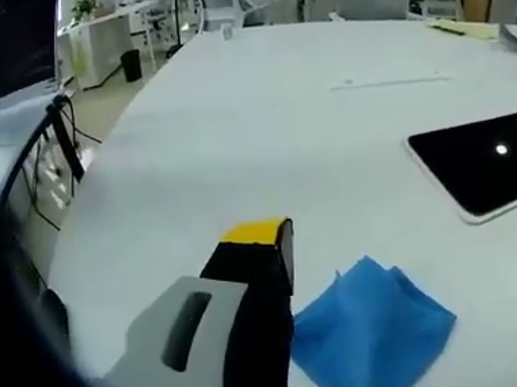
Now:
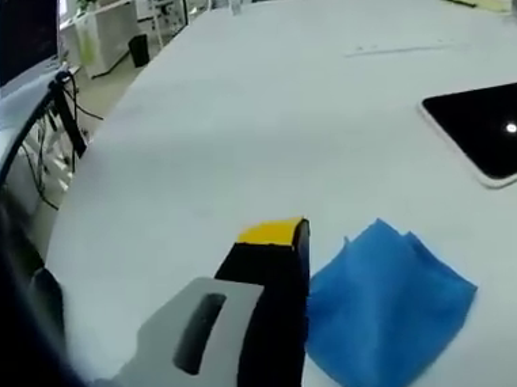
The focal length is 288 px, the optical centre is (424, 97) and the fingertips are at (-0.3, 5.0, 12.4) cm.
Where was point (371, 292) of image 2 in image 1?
[360, 318]
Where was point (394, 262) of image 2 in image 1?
[380, 294]
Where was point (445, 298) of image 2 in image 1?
[426, 326]
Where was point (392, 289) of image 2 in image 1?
[379, 317]
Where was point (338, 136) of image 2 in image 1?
[327, 172]
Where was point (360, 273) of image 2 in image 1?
[350, 303]
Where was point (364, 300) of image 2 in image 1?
[353, 326]
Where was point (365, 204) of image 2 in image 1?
[354, 239]
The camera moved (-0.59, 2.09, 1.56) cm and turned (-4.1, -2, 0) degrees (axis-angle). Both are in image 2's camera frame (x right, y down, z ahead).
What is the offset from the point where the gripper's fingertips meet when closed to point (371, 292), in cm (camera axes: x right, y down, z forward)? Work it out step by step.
Match in image 1: (360, 318)
Lens distortion: too large to triangulate
Depth ≈ 13.8 cm
Right of the camera ≈ -3.1 cm
Down from the camera ≈ 11.4 cm
From the fingertips = (right, down, depth) − fingertips = (-3.1, 11.4, 13.8) − (-0.3, 5.0, 12.4) = (-2.8, 6.4, 1.4) cm
Between the fingers? no
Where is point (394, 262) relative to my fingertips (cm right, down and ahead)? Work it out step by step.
Match in image 1: (380, 294)
Lens distortion: too large to triangulate
Depth ≈ 15.6 cm
Right of the camera ≈ -1.9 cm
Down from the camera ≈ 10.2 cm
From the fingertips = (right, down, depth) − fingertips = (-1.9, 10.2, 15.6) − (-0.3, 5.0, 12.4) = (-1.6, 5.2, 3.2) cm
Between the fingers? no
